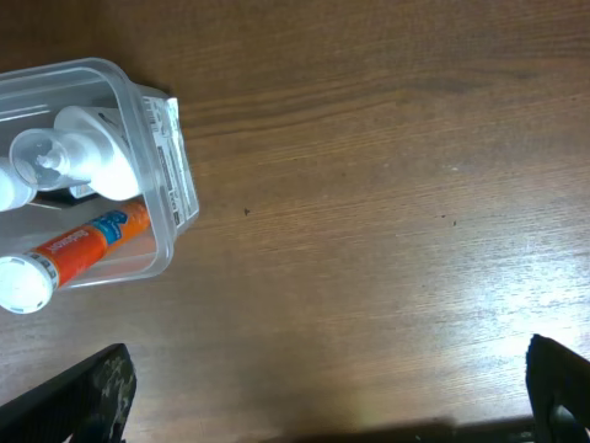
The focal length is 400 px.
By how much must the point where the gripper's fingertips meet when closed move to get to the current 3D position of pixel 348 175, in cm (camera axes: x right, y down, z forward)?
(4.0, -7.2, 23.2)

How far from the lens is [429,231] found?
0.332m

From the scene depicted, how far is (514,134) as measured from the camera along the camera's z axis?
30.6 cm

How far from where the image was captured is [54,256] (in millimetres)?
236

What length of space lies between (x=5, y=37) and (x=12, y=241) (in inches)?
6.82

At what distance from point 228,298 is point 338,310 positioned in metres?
0.101

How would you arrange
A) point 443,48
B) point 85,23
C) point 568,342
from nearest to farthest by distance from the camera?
point 443,48 < point 85,23 < point 568,342

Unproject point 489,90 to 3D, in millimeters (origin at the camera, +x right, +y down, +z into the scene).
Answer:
(151, -101, 300)

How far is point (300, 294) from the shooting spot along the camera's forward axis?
1.176 feet

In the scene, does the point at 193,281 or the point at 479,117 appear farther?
the point at 193,281

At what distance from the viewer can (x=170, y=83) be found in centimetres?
32.2

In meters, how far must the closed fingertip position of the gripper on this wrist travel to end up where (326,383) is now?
0.310

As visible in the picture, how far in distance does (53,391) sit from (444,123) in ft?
1.003

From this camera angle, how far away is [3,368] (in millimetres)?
410

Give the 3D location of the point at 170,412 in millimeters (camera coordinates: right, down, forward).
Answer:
(-125, 192, 405)

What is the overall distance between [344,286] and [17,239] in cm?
29.9

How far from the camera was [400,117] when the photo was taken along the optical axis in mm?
311

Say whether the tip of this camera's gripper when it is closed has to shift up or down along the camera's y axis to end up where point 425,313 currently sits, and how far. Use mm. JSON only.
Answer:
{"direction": "down", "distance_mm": 47}

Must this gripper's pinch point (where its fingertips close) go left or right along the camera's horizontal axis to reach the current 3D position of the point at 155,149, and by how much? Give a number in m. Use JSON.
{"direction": "left", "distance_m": 0.092}

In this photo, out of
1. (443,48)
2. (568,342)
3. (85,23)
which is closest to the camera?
(443,48)

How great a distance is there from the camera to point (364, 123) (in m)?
0.315

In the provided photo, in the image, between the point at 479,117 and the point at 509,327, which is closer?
the point at 479,117

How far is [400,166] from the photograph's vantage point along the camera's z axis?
321mm

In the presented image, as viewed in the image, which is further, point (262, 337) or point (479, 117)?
point (262, 337)

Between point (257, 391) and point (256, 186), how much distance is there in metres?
0.202

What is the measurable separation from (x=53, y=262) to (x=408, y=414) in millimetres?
331

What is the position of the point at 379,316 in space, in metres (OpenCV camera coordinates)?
(0.076, 0.086, 0.357)
